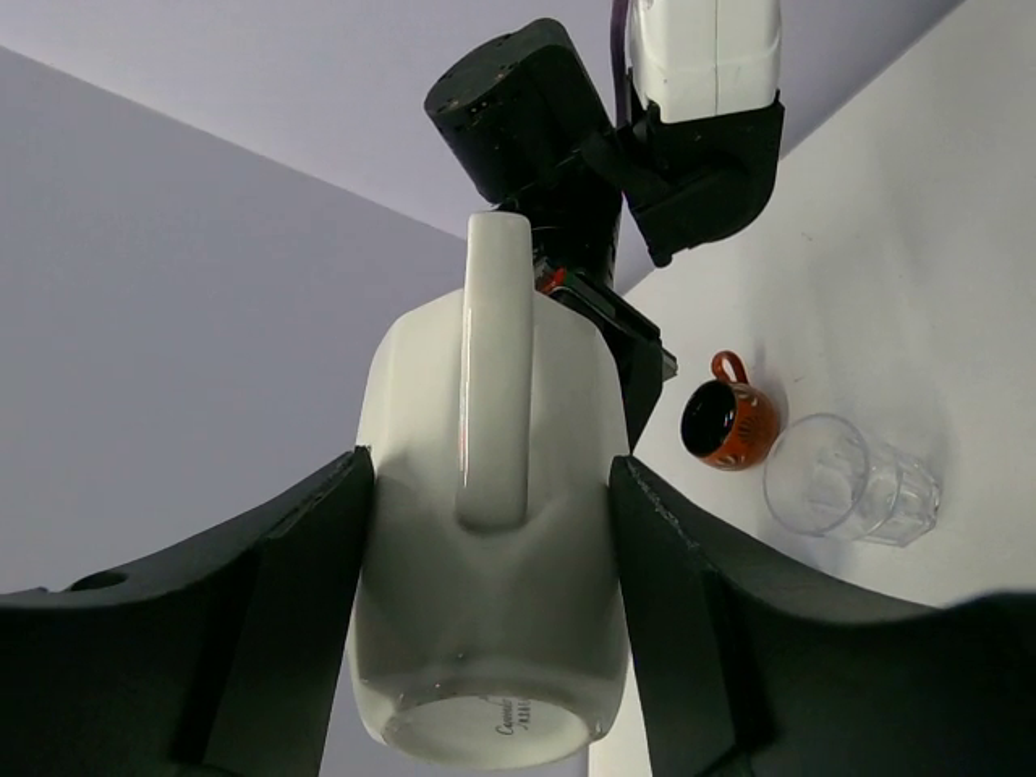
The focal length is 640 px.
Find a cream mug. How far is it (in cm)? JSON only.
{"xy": [491, 648], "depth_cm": 11.9}
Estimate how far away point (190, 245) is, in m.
0.693
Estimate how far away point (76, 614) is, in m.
0.052
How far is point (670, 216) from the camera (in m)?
0.291
